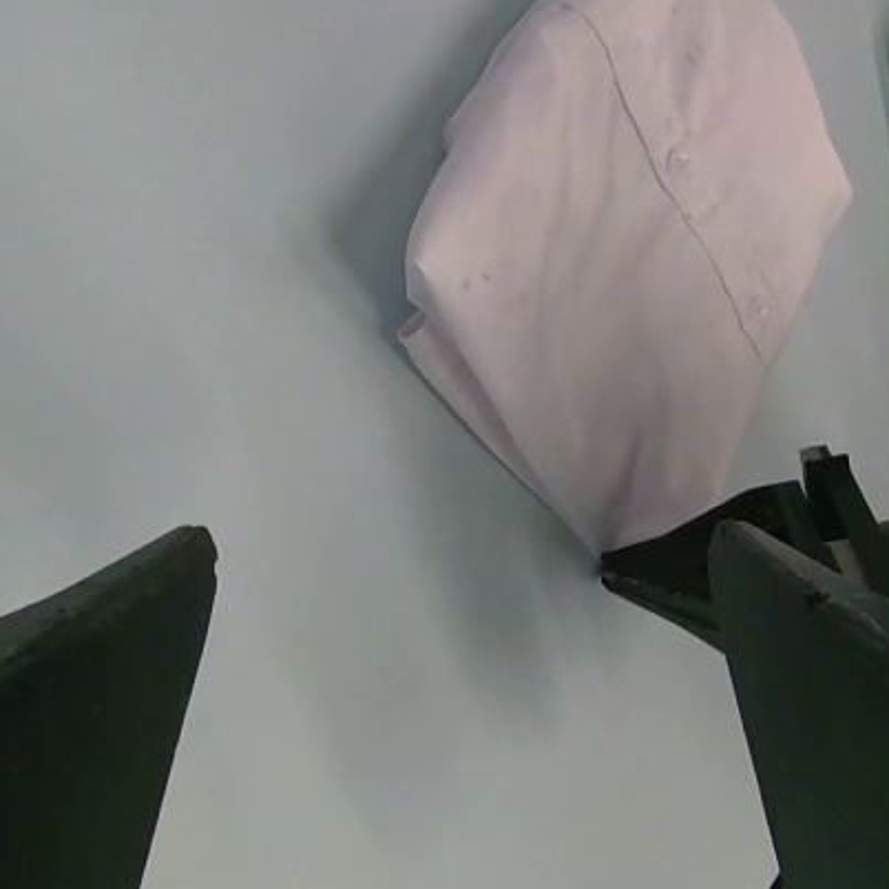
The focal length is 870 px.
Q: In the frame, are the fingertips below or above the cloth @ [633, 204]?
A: below
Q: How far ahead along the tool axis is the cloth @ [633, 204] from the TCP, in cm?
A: 21.4cm
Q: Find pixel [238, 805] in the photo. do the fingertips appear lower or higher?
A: higher
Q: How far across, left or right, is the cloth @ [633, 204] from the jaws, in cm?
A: 7.0cm right
